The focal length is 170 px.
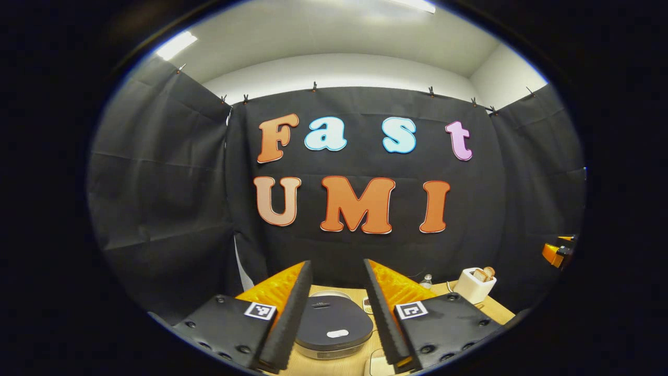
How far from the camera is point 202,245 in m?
0.691

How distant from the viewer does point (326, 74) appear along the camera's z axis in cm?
94.9

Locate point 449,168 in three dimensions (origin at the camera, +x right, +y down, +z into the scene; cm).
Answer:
(64.6, -13.4, 76.6)

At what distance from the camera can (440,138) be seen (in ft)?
2.562

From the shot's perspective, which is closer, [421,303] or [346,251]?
[421,303]

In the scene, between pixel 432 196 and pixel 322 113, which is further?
pixel 322 113

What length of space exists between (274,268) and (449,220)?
1166mm

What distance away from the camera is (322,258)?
0.875 metres

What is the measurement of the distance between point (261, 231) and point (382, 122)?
42.67 inches

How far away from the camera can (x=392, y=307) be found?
0.221ft

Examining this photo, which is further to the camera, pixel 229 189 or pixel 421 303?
pixel 229 189

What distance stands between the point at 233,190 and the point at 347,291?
3.385 feet

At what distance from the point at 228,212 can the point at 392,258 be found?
1110 millimetres

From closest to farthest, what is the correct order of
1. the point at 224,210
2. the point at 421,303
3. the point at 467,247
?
1. the point at 421,303
2. the point at 467,247
3. the point at 224,210

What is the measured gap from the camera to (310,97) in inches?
37.08

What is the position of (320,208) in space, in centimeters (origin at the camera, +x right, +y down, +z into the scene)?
(-7.1, 11.5, 88.5)

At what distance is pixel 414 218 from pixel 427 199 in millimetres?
130

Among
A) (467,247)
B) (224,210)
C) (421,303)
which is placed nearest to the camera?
(421,303)

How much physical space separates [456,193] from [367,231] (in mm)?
564

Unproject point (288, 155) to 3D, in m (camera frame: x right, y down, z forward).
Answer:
(-0.269, -0.230, 0.942)

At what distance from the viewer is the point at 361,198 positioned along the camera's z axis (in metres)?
0.838

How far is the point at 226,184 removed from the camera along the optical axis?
1015mm

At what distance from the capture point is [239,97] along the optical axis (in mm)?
1024
